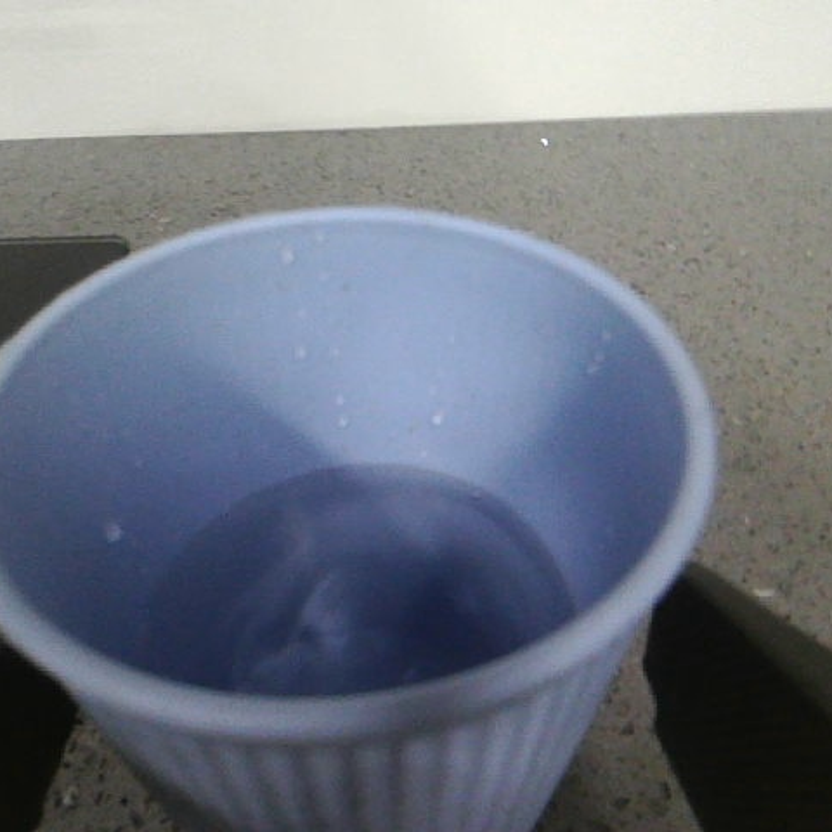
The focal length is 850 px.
What move in the plane normal to the approach direction makes the tool tip face the light blue ribbed cup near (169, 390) head-on (centimeters)?
=> Shift 3.2 centimeters to the left and 2.7 centimeters up.
Determine the axial distance between the fingertips and the light blue ribbed cup. (in centimeters)
=> I'd say 2.3 centimeters.
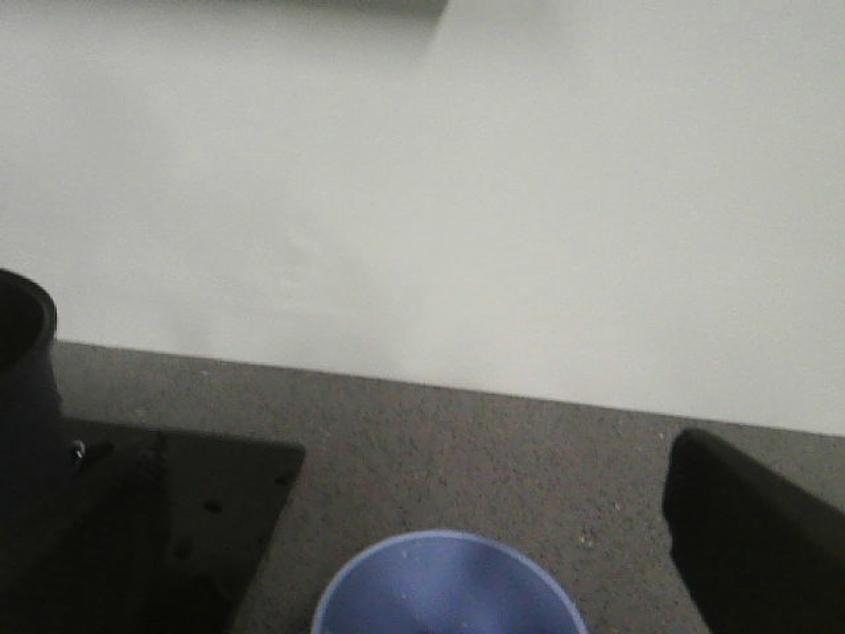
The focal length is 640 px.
Determine the axial distance between the fingertips and the blue cup near (429, 581). (in centimeters)
=> I'd say 9.4 centimeters.
